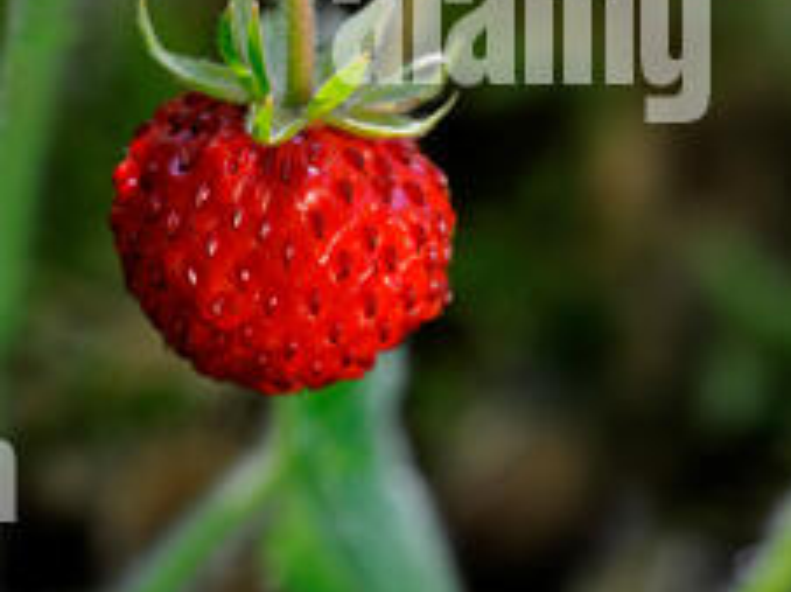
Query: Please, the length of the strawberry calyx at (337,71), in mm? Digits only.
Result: 14
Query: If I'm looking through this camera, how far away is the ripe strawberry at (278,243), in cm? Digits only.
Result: 12.9
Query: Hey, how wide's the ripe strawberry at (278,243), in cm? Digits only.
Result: 1.4
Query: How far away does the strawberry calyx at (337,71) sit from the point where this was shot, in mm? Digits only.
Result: 131
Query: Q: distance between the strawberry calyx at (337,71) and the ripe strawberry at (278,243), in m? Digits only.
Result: 0.008
